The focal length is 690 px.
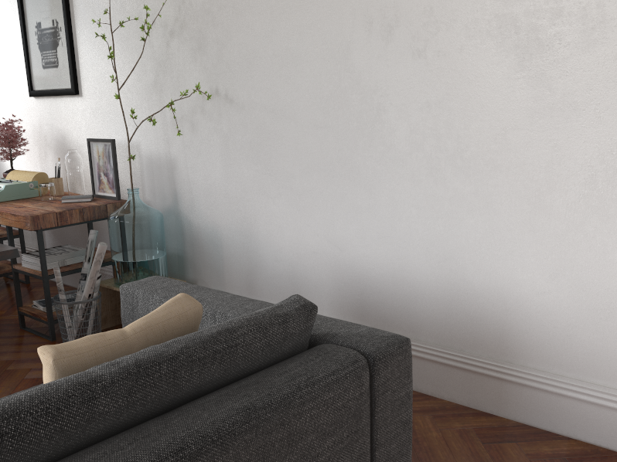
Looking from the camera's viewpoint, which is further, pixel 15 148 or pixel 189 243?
pixel 15 148

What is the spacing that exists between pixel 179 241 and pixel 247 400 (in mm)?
2672

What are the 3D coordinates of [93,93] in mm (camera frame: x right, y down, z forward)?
(-1400, -899, 4495)

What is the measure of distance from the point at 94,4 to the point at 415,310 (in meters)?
2.81

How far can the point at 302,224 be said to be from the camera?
3469mm

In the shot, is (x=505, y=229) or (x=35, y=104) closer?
(x=505, y=229)

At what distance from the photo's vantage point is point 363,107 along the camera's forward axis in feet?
10.2

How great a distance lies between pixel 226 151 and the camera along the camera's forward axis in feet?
12.3

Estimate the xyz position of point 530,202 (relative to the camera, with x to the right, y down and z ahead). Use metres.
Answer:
(0.86, -0.11, 2.66)

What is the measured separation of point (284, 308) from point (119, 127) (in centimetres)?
285

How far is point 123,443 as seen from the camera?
55.4 inches

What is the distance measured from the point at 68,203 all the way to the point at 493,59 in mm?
2655

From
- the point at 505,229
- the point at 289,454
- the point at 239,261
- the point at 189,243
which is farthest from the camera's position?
the point at 189,243

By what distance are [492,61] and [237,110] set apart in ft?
4.75

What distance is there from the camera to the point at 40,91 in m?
4.88

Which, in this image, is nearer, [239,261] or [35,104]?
[239,261]

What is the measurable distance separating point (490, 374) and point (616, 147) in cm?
105

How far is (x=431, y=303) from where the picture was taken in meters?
3.03

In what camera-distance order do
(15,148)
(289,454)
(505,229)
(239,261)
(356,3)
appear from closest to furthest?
(289,454) < (505,229) < (356,3) < (239,261) < (15,148)

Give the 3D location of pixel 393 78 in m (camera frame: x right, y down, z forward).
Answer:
(0.36, -0.65, 2.98)

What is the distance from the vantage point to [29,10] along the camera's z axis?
482cm

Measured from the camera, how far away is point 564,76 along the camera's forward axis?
8.21ft

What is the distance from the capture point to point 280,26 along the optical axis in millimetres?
3348
